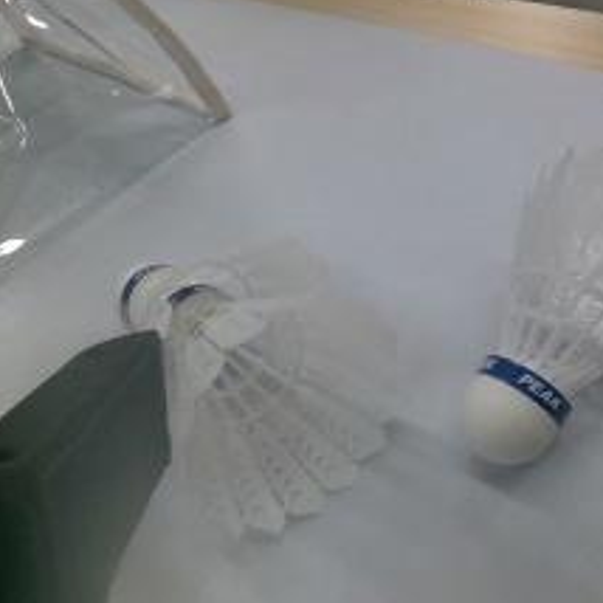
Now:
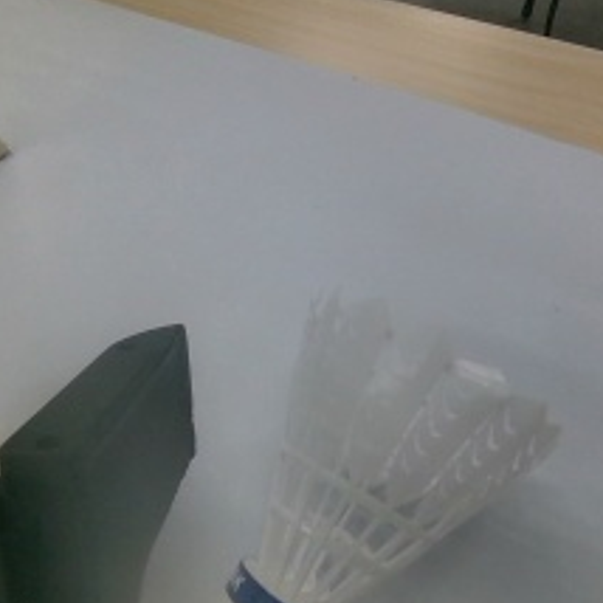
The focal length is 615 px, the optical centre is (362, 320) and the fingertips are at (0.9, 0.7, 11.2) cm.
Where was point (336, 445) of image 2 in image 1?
[572, 255]
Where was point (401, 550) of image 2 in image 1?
out of view
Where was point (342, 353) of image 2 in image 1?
[576, 188]
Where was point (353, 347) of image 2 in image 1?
[587, 181]
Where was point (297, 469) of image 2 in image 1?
[538, 278]
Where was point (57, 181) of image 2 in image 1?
[274, 134]
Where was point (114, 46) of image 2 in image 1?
[303, 37]
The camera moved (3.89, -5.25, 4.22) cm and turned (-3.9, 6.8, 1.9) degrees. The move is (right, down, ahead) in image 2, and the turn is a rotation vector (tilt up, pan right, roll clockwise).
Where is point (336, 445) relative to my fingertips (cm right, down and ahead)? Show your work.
Same point in image 1: (572, 255)
Lens distortion: small
Corrected for the turn = (572, 255) rotated by (3.9, -6.8, -1.9) degrees = (492, 209)
Parallax in y = 209 − 445 = -236 px
Pixels from centre = 209 − 320 = -111 px
Depth = (focal length × move down − pixels from centre × move ahead) / parallax = (615 × (-5.25) − (-111) × 4.22) / (-236) = (-3228.75 − (-468.42)) / (-236) = -2760.33 / (-236) = 11.7 cm
Right of the camera = (x − centre x) × depth / focal length = (336 − 362) × 11.7 / 615 = -0.5 cm
Down from the camera = (y − centre y) × depth / focal length = (445 − 320) × 11.7 / 615 = 2.4 cm
From the fingertips = (right, down, depth) − fingertips = (-0.5, 2.4, 11.7) − (0.9, 0.7, 11.2) = (-1.4, 1.7, 0.5) cm
Between the fingers? no
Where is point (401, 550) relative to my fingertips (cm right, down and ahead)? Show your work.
Same point in image 1: out of view, so can't triangulate
Estimated depth ≈ 12.1 cm
Right of the camera = (x − centre x) × depth / focal length = (401 − 362) × 12.1 / 615 = 0.8 cm
Down from the camera = (y − centre y) × depth / focal length = (550 − 320) × 12.1 / 615 = 4.5 cm
From the fingertips = (right, down, depth) − fingertips = (0.8, 4.5, 12.1) − (0.9, 0.7, 11.2) = (-0.1, 3.8, 0.9) cm
Between the fingers? no
